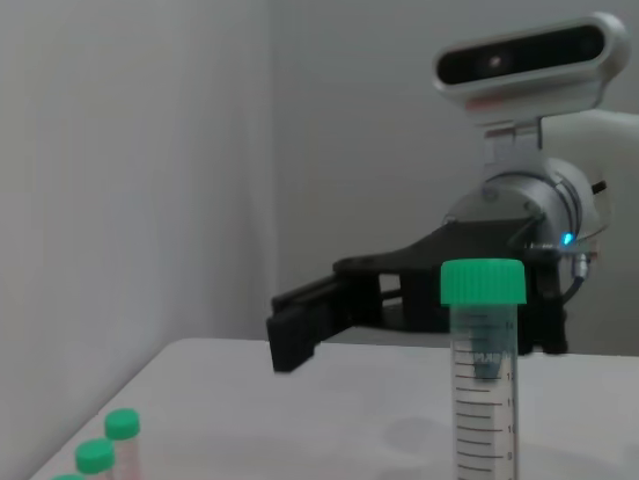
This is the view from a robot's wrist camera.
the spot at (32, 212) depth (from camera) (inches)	24.0
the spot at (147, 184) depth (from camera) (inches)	31.4
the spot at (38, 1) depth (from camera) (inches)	24.1
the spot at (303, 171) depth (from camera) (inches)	43.6
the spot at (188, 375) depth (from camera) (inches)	30.2
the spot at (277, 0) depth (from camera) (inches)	41.8
